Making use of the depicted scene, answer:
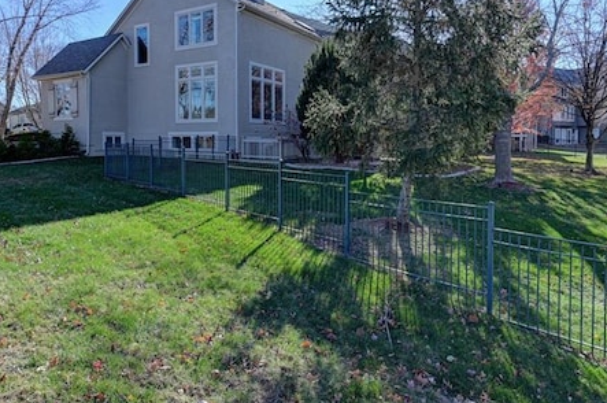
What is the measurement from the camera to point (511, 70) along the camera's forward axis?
8219 millimetres

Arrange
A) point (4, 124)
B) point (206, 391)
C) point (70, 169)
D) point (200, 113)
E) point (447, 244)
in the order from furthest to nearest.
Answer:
point (4, 124) → point (200, 113) → point (70, 169) → point (447, 244) → point (206, 391)

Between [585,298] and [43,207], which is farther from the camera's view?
[43,207]

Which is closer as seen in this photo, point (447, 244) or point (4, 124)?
point (447, 244)

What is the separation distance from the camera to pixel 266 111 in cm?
1950

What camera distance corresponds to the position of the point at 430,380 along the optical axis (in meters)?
4.42

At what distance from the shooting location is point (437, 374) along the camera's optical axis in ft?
14.8

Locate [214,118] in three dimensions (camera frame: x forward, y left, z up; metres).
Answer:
(18.57, 3.68, 3.45)

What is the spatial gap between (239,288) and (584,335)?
13.5 feet

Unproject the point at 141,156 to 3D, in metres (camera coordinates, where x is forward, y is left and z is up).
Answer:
(13.71, 4.92, 1.38)

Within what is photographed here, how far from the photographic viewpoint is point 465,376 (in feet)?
14.7

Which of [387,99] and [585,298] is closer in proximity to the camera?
[585,298]

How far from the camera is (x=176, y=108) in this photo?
1967 centimetres

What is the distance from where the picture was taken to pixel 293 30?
2081 centimetres

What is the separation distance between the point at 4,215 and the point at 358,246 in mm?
7080

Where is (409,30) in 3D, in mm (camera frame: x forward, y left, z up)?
(8028, -1903, 3085)

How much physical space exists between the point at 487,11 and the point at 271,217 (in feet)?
17.4

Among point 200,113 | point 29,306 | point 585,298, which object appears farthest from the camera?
point 200,113

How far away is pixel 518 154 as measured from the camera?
34164mm

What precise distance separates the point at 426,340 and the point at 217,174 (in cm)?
823

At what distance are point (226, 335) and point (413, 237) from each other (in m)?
4.48

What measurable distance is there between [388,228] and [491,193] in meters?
5.53

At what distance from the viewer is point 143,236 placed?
8009mm
